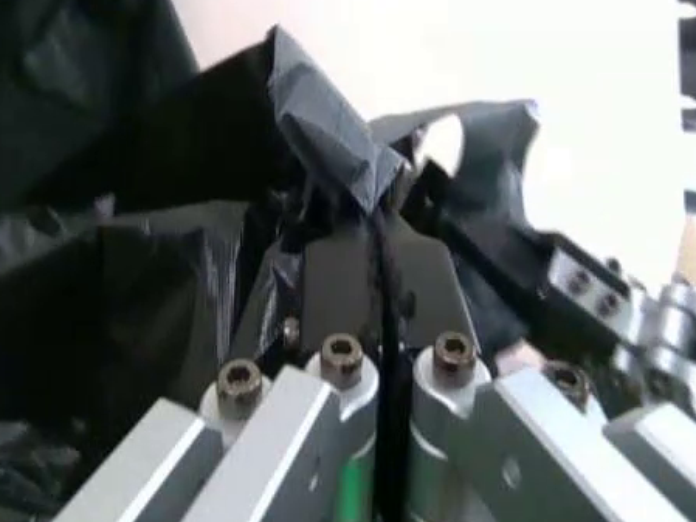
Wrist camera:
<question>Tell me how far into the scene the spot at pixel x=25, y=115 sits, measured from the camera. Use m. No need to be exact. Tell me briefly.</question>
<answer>Approximately 0.33 m.</answer>
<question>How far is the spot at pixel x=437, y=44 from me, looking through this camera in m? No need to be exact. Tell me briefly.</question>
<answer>0.64 m, roughly.</answer>
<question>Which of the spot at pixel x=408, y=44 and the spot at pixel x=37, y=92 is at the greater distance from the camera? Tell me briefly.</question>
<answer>The spot at pixel x=408, y=44 is further.</answer>
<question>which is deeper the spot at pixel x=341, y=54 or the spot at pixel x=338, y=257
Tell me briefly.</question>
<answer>Farther: the spot at pixel x=341, y=54</answer>
